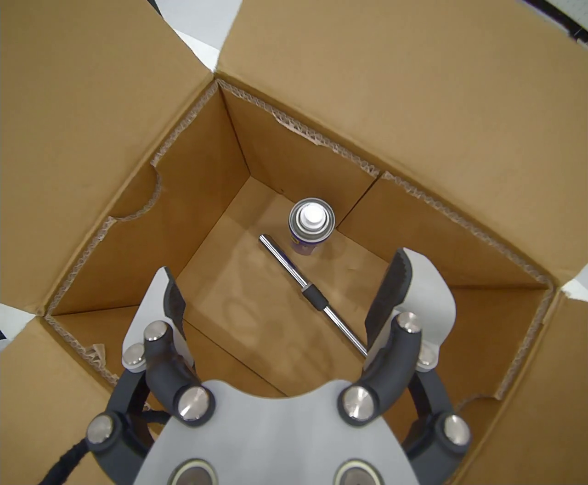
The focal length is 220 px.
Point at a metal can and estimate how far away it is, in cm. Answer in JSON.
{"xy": [311, 219], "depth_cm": 19.7}
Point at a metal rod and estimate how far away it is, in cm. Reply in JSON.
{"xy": [270, 245], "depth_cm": 29.2}
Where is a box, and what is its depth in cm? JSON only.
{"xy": [438, 126], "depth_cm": 13.2}
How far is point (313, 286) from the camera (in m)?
0.279
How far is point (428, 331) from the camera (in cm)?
7.9
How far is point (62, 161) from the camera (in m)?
0.134
